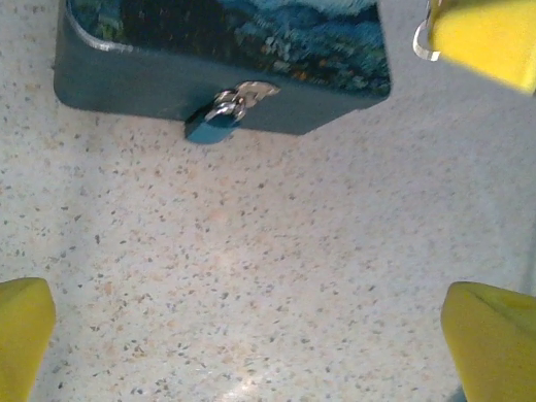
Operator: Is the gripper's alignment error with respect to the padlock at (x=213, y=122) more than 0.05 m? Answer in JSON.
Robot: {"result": false}
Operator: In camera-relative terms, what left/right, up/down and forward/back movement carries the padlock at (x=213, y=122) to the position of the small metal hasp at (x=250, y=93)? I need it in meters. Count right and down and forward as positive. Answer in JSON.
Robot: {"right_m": 0.020, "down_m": -0.013, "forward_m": -0.020}
